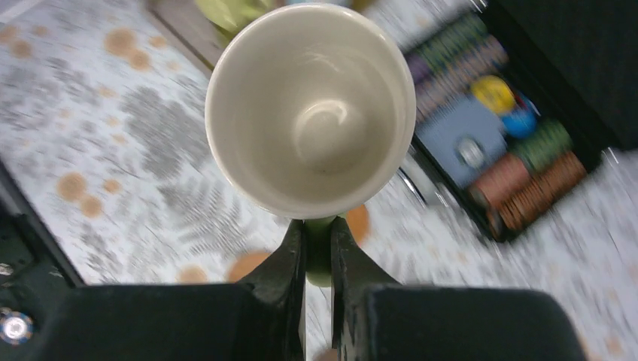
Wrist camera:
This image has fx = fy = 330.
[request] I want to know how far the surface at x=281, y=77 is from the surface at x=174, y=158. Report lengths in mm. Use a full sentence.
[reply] A straight line from the surface at x=281, y=77 to the surface at x=174, y=158 would be 367 millimeters long.
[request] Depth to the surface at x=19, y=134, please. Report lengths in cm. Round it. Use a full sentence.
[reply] The surface at x=19, y=134 has a depth from the camera of 45 centimeters.
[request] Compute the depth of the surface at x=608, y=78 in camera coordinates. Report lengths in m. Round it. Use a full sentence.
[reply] From the lens, the surface at x=608, y=78 is about 0.40 meters away.
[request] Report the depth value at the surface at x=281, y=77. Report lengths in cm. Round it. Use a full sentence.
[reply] Looking through the camera, the surface at x=281, y=77 is about 14 centimeters away.
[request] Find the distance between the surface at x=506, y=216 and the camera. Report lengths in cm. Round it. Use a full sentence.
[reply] The camera is separated from the surface at x=506, y=216 by 42 centimeters.
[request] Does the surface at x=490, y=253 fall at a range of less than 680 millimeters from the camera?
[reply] yes
